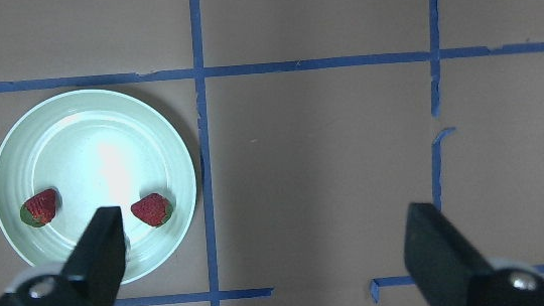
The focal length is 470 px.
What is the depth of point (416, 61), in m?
0.476
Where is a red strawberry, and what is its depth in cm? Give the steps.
Location: (153, 208)
Opposite edges: (142, 198), (166, 222)
Apparent span = √((166 − 142)² + (222 − 198)²) = 34 px
Real span ≈ 3.3 cm
Depth = focal length × real span ÷ apparent span = 470 × 3.3 ÷ 34 = 45.6 cm
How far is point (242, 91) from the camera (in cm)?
47.5
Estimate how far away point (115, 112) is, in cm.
46.4
